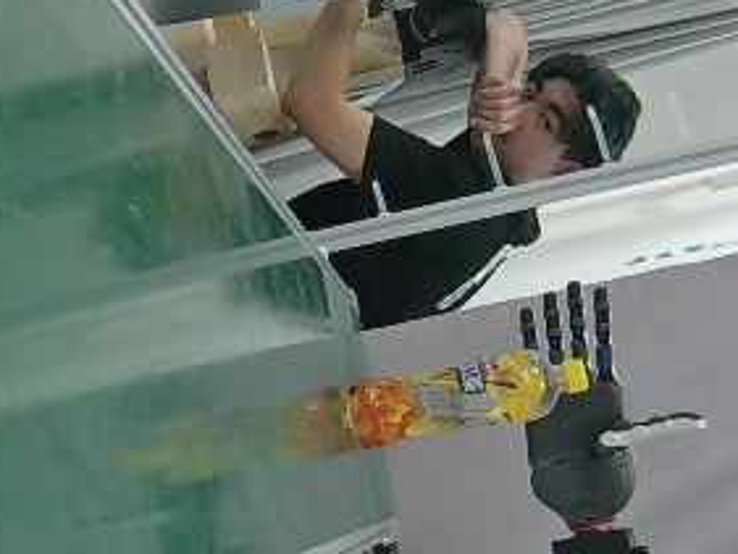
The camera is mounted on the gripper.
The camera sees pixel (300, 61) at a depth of 2.1 metres.
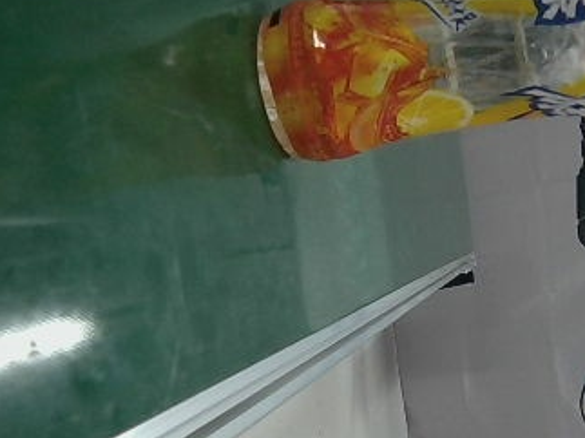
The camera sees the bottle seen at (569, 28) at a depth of 0.3 metres.
